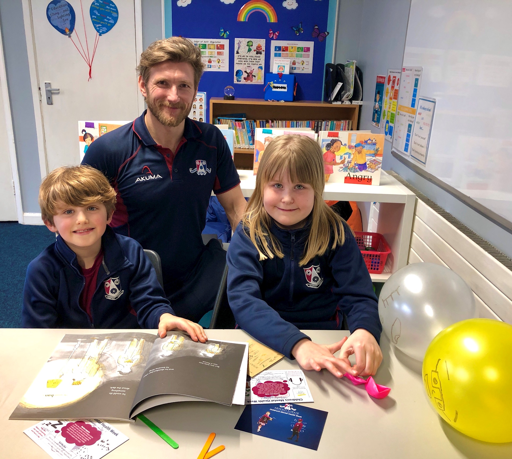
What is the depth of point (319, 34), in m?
3.666
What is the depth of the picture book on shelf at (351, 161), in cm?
216.2
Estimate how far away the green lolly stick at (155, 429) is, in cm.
77.8
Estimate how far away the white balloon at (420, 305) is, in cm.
100.2
